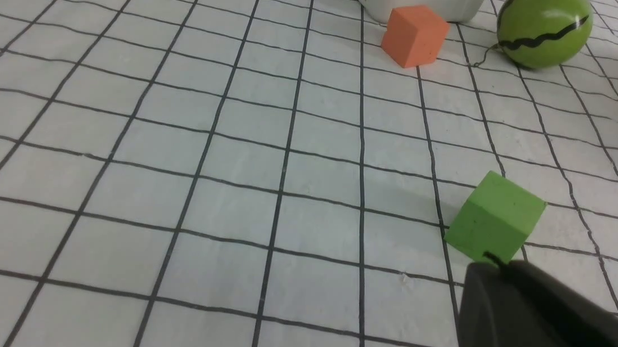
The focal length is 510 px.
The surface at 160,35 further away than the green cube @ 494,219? yes
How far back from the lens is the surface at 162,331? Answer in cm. 21.5 cm
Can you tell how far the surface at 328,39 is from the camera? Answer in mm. 433 mm
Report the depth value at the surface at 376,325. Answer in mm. 241 mm
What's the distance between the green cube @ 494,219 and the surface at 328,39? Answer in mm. 232 mm
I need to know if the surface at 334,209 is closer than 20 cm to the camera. no
